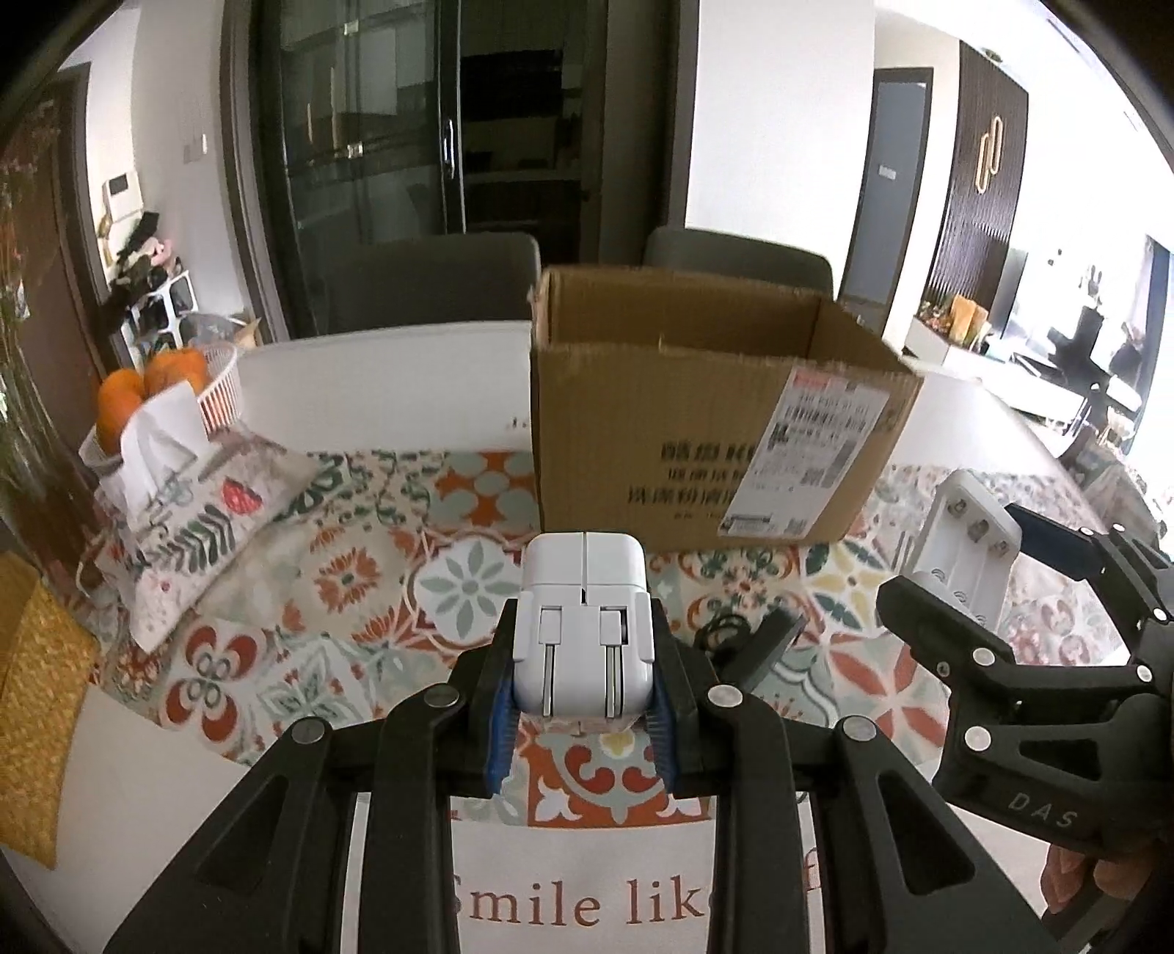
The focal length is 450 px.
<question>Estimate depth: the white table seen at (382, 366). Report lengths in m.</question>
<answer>0.521</answer>
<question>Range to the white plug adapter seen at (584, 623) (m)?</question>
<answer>0.091</answer>
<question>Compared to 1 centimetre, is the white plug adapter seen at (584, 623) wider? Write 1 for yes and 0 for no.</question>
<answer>1</answer>
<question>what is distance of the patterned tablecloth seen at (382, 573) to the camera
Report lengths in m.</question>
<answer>0.298</answer>
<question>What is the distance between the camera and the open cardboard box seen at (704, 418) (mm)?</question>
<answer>234</answer>
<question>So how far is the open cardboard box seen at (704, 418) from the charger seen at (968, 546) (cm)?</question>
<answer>15.0</answer>
